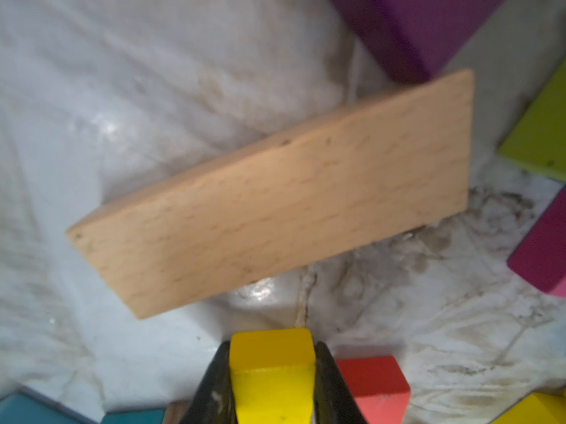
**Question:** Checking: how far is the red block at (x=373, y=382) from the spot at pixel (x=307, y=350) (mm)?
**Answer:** 34 mm.

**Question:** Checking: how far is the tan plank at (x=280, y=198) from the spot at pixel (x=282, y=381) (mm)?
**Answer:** 63 mm.

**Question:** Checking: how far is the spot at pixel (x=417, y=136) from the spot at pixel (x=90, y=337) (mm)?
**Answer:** 116 mm.

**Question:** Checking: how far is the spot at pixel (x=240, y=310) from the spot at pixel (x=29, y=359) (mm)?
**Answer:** 82 mm.

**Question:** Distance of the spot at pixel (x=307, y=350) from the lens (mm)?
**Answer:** 81 mm.

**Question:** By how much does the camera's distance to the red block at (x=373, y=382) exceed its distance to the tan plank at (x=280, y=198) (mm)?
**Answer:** 41 mm.

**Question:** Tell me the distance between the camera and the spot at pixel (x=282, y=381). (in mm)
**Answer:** 79 mm.

